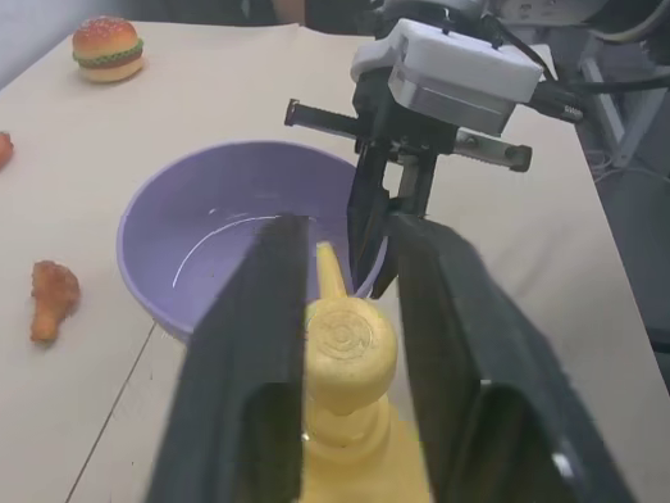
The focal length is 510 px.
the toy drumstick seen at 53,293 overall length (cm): 6.3
